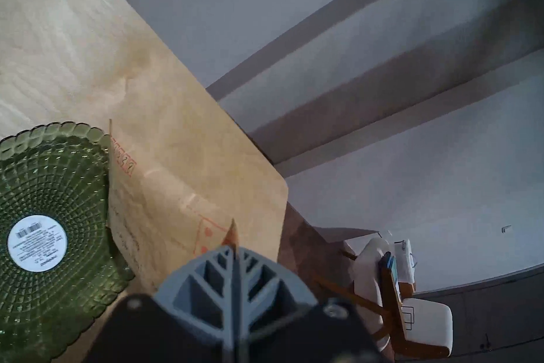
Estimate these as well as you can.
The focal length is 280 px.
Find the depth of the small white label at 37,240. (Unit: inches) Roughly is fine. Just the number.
8
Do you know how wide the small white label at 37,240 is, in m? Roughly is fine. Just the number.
0.05
